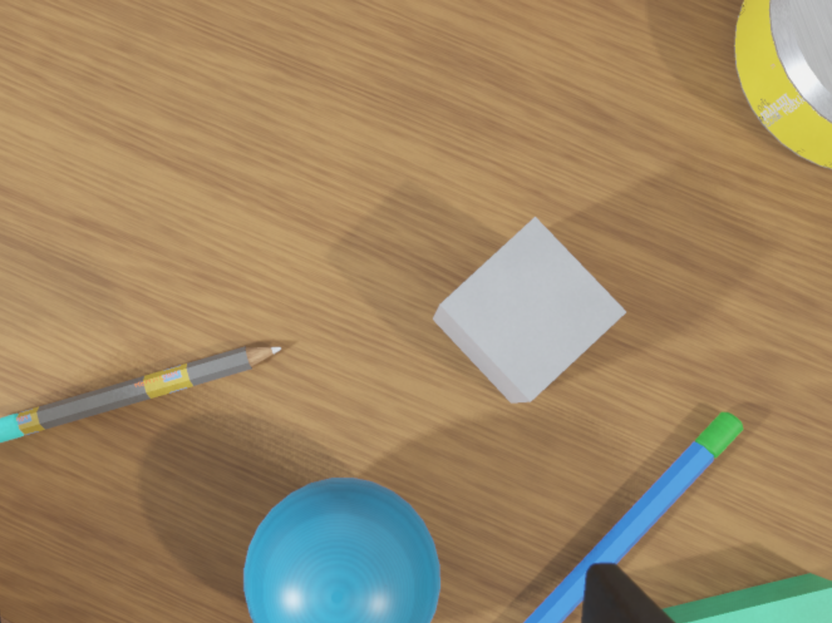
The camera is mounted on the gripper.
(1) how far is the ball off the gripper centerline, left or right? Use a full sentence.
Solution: The off-center distance of the ball from the gripper centerline is 7mm right.
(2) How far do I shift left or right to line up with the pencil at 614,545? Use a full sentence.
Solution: The lateral shift required before the jaws line up with the pencil at 614,545 is 92mm right.
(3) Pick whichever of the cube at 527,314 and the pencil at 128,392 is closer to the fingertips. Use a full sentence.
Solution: Of the cube at 527,314 and the pencil at 128,392, the one closer to the gripper's fingertips is the cube.
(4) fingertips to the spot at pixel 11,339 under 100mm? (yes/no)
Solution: No
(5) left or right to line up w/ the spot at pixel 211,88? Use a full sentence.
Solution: To center on the spot at pixel 211,88, the arm must translate left.
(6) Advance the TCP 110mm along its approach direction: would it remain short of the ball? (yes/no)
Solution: No
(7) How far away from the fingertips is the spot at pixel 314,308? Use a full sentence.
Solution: The spot at pixel 314,308 is located 147mm from the end effector's fingertips.
